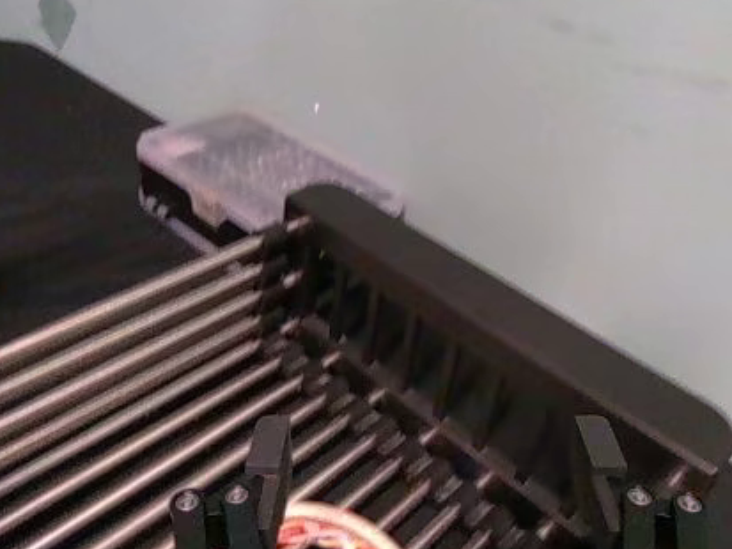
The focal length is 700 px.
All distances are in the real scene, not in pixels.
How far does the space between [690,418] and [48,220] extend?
0.39 meters

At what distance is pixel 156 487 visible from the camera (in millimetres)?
294

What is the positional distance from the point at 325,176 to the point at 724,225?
9.30 inches

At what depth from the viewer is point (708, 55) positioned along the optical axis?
0.27 metres

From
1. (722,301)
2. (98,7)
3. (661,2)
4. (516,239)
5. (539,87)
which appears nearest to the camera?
(661,2)

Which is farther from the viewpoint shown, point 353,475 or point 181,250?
point 181,250

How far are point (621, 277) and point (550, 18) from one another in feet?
0.43

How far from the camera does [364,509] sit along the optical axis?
294 mm

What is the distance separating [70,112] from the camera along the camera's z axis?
583 millimetres

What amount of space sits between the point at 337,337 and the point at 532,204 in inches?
4.88

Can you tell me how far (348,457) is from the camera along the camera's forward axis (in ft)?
1.01

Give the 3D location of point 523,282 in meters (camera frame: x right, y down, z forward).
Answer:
(0.089, 0.004, 0.391)

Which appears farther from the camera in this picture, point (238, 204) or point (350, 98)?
point (350, 98)

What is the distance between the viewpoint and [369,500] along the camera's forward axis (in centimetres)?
29.6

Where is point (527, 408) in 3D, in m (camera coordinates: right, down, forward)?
(0.064, 0.053, 0.277)

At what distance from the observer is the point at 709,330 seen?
0.32m

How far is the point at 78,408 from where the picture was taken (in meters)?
0.30

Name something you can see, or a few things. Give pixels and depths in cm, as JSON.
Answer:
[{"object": "tape", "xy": [309, 521], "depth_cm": 27.2}]
